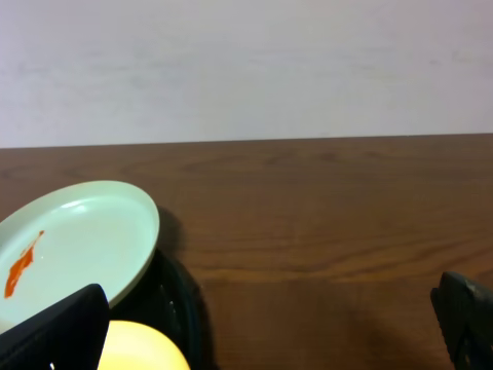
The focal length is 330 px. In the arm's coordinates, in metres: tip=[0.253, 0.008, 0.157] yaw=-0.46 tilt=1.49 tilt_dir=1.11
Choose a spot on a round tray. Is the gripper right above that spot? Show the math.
Round tray: pixel (160, 303)
Spot straight below the gripper: below the picture
Error right in the picture ≈ -0.096 m
Error up in the picture ≈ 0.140 m
Picture right, in the arm's axes = (cos(yaw), sin(yaw)) = (cos(-0.46), sin(-0.46)) = (0.896, -0.444)
Picture up, in the arm's axes = (-sin(yaw), cos(yaw)) = (0.444, 0.896)
Move = error right * picture right + error up * picture up = -0.096 * (0.896, -0.444) + 0.140 * (0.444, 0.896) = (-0.024, 0.168) m
New position = tip + move = (0.253, 0.008) + (-0.024, 0.168) = (0.229, 0.176) m
Length of the move = sqrt((-0.024)^2 + 0.168^2) = 0.170 m
Lined up (within 0.02 m)? 0.170 >= 0.02, so no
